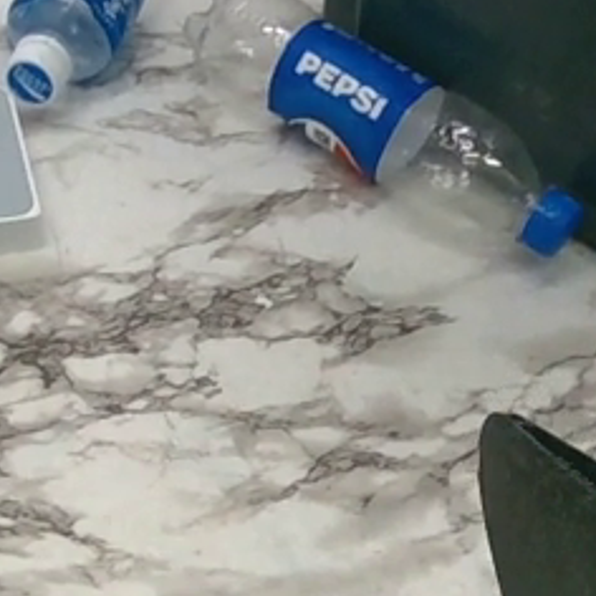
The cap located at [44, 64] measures 3.1cm across.
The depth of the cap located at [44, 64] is 50.7cm.
